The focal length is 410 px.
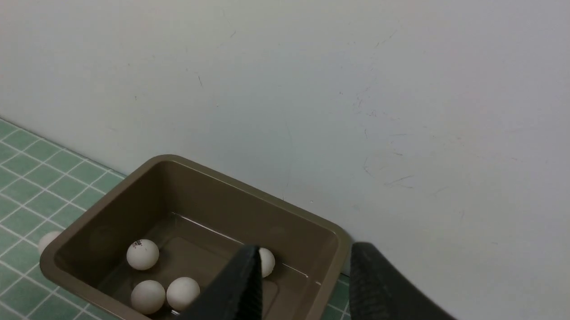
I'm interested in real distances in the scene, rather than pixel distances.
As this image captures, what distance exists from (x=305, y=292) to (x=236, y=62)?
317 mm

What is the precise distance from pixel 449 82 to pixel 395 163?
111 mm

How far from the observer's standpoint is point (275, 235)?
584mm

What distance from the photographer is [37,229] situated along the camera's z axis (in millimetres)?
572

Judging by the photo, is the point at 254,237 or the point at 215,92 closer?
the point at 215,92

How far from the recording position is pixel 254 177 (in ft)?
1.871

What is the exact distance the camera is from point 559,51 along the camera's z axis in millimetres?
317

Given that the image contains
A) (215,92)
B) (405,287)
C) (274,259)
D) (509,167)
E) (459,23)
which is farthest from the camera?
(274,259)

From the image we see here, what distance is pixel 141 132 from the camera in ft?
2.036

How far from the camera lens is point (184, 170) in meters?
0.589

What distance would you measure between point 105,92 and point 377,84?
0.400 meters

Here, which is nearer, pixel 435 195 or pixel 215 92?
pixel 435 195

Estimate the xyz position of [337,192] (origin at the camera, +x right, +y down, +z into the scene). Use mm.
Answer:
(67, 41, 516)

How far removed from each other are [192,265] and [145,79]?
10.19 inches

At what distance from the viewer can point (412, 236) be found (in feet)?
1.657

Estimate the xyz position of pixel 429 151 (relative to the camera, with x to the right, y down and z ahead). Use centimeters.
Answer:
(14.9, -0.9, 42.1)

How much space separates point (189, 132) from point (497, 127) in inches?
15.08

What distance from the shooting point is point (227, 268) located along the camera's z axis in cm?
10.0

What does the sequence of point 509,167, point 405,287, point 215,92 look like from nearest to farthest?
point 405,287, point 509,167, point 215,92

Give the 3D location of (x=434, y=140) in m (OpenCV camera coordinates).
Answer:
(0.150, -0.020, 0.411)

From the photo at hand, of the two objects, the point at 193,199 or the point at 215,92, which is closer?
the point at 215,92

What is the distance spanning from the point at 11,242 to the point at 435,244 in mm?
550

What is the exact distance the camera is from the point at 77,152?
2.406 ft
